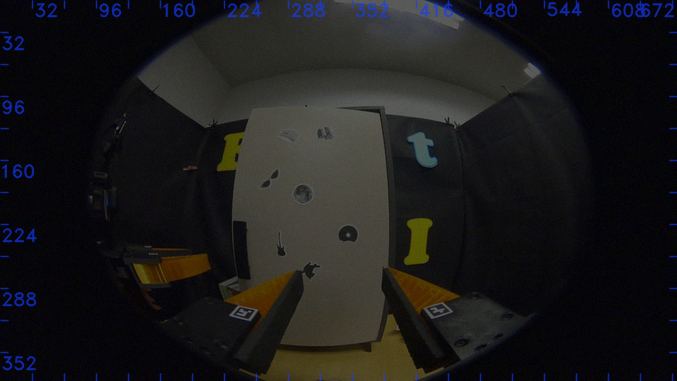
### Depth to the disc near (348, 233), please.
about 13.6 in

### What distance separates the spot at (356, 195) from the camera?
about 14.3 in

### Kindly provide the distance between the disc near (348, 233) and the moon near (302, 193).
about 5.3 in

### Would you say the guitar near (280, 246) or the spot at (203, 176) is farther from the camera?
the spot at (203, 176)

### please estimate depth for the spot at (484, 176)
about 27.9 in

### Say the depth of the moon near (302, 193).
about 13.9 in

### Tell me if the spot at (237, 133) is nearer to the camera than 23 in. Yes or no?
no

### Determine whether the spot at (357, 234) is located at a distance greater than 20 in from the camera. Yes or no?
no

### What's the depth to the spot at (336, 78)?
about 45.3 in

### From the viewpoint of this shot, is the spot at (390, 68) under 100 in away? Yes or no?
yes

